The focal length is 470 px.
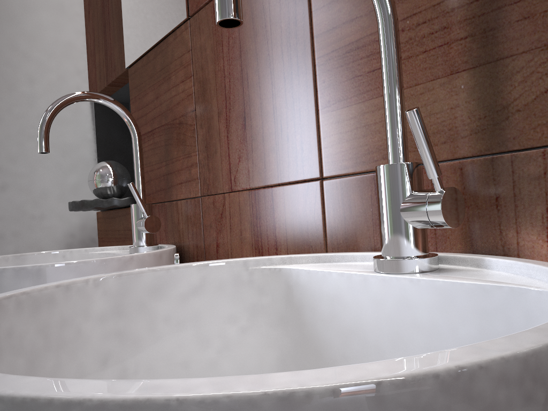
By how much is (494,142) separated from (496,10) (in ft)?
0.36

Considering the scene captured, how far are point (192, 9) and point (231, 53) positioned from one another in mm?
162

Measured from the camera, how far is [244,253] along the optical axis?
2.40ft

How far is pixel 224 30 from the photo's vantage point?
0.75 m

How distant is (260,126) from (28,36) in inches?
36.3

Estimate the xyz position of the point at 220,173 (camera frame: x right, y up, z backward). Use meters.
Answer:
(-0.09, 0.05, -0.78)

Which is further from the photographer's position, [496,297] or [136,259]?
[136,259]

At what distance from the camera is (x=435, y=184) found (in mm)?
386

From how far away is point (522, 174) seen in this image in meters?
0.39

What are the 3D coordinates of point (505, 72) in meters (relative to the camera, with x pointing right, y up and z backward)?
(0.19, 0.11, -0.40)

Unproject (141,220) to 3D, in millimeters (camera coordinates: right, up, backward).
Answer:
(-251, -29, -900)

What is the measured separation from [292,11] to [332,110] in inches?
6.0

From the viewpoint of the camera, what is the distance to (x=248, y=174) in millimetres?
714

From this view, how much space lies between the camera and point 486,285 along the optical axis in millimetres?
333

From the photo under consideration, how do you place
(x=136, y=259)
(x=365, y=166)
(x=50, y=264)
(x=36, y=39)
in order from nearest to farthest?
1. (x=365, y=166)
2. (x=50, y=264)
3. (x=136, y=259)
4. (x=36, y=39)

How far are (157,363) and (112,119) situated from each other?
105 centimetres

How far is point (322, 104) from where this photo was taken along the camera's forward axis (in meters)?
0.58

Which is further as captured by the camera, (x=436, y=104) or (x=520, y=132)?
(x=436, y=104)

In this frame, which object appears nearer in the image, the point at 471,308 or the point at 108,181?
the point at 471,308

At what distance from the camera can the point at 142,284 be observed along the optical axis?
479 mm

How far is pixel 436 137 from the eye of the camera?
1.48ft

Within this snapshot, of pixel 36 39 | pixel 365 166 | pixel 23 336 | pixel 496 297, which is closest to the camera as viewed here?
pixel 496 297

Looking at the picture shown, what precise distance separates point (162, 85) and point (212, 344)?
603 mm
